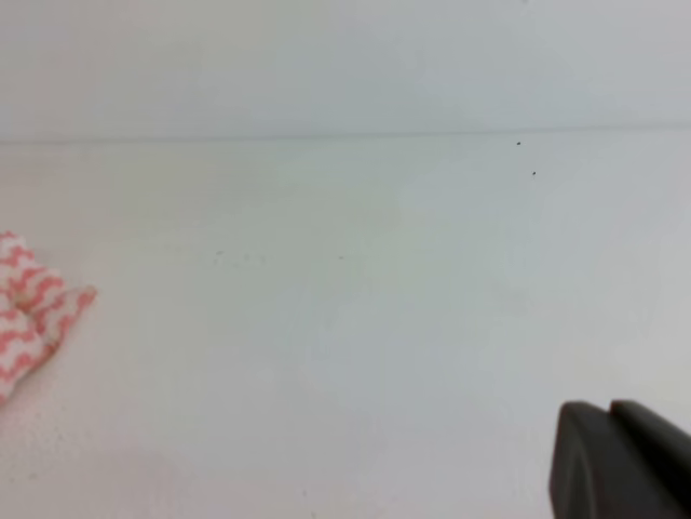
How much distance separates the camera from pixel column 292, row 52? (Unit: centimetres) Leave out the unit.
55.2

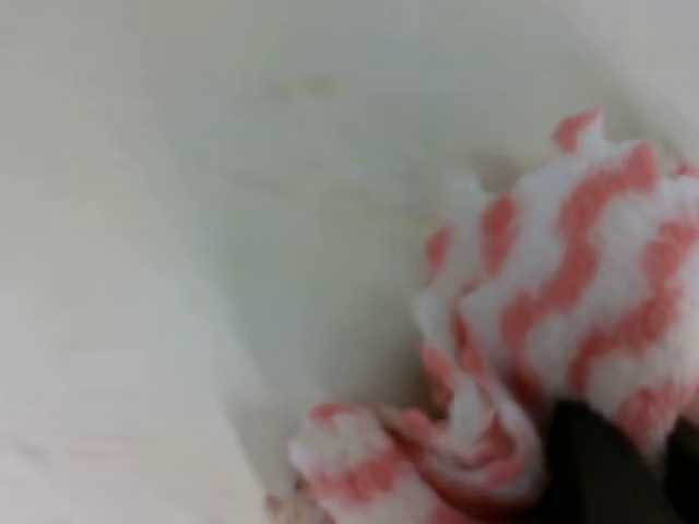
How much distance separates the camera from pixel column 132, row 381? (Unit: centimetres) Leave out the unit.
13.9

